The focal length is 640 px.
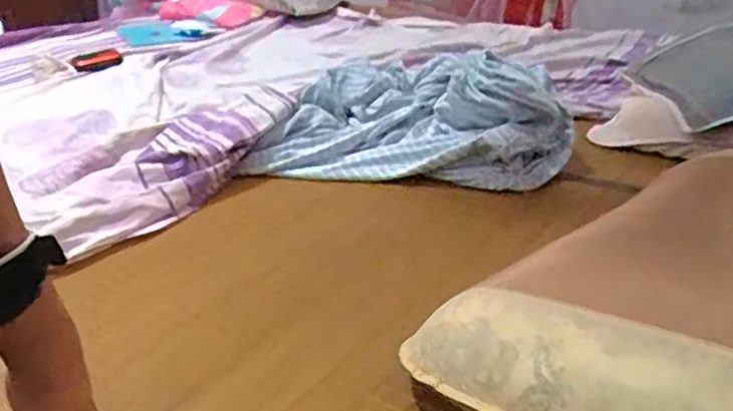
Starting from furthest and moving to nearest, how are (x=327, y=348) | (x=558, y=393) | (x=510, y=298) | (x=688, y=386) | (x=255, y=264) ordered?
1. (x=255, y=264)
2. (x=327, y=348)
3. (x=510, y=298)
4. (x=558, y=393)
5. (x=688, y=386)

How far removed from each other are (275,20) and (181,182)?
3.624ft

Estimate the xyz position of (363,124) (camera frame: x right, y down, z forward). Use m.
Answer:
(-0.004, -0.133, 1.059)

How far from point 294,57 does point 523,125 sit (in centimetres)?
92.2

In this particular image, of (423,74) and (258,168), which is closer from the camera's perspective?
(258,168)

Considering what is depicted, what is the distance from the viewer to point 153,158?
37.20 inches

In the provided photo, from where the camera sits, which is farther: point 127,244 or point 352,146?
point 352,146

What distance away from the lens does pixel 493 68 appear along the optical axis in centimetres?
99.0

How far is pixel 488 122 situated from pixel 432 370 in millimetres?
511

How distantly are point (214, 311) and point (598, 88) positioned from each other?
963 mm

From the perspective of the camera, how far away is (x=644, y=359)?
43.9cm

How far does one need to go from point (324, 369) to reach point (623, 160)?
65.8 cm

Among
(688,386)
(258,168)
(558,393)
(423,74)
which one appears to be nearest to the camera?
(688,386)

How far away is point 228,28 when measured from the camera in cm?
179.6

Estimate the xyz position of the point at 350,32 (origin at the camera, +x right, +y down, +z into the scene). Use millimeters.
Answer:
(-46, -516, 1914)

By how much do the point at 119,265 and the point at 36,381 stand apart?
0.39m

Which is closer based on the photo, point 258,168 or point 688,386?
point 688,386

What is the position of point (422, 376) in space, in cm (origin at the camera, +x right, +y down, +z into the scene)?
(4.6, 14.3, 53.6)

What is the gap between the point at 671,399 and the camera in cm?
41.0

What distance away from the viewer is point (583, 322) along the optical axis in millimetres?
491

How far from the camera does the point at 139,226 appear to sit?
2.810ft

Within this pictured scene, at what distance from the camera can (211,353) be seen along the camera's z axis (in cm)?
67.3

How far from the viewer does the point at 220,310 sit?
0.71 m
